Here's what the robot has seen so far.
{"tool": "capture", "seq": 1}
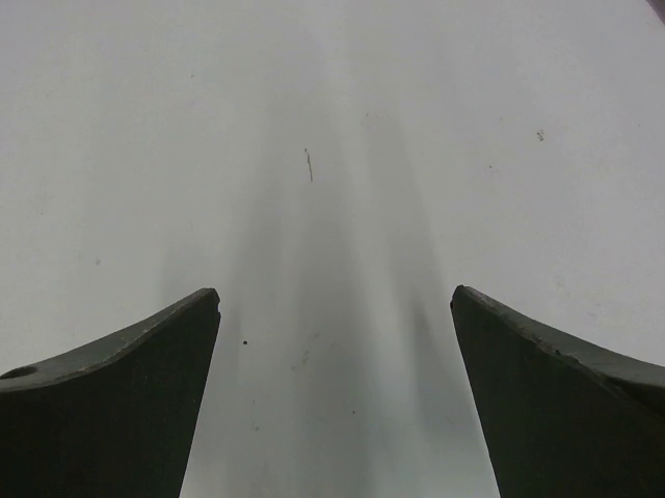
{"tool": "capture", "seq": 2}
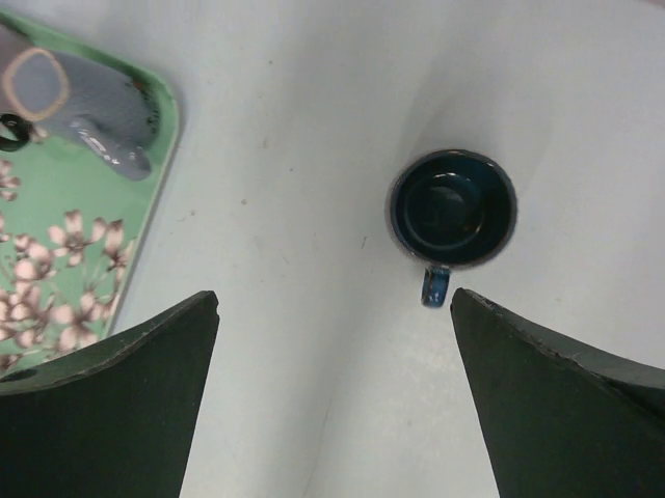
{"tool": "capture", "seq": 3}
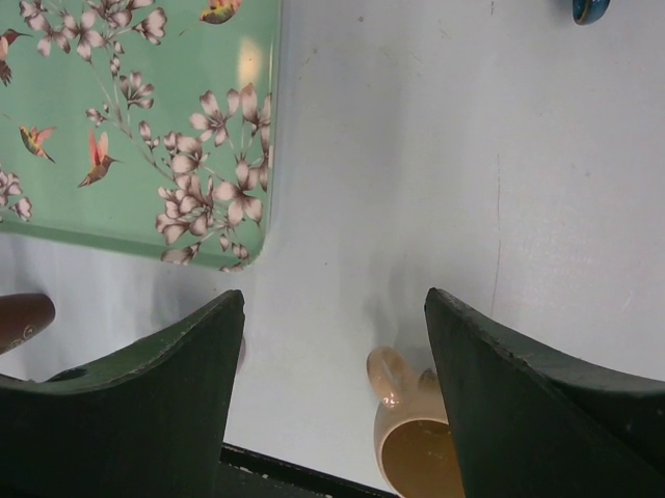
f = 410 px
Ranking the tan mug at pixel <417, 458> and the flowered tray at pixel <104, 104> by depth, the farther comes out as the flowered tray.
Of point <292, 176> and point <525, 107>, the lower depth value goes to point <525, 107>.
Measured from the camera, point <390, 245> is 373 mm away.
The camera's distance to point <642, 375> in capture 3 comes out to 337 mm.
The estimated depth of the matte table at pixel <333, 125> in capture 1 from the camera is 261 mm.
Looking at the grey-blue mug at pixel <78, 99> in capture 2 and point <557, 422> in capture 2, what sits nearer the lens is point <557, 422> in capture 2.
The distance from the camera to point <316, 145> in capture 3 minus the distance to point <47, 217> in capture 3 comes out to -97 mm.
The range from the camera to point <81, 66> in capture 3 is 417 mm.
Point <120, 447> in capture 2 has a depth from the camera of 83 mm.
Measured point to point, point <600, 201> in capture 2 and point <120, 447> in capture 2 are 329 mm apart.
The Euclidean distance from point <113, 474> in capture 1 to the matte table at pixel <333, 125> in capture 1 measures 224 mm.
